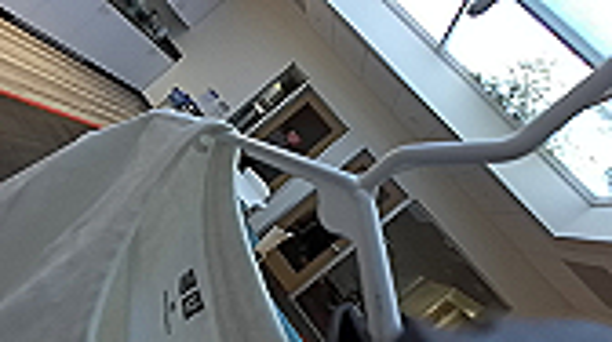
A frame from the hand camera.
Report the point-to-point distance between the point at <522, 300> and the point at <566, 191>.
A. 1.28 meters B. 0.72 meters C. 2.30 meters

A

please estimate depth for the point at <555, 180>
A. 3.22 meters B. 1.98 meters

A

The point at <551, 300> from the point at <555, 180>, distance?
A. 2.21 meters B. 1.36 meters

B

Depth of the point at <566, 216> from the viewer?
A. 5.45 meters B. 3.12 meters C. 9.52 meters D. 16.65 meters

B

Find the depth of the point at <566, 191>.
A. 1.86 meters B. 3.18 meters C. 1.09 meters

B

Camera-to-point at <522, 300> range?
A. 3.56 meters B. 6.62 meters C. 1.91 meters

A

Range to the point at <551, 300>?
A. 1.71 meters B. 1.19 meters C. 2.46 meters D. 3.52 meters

D

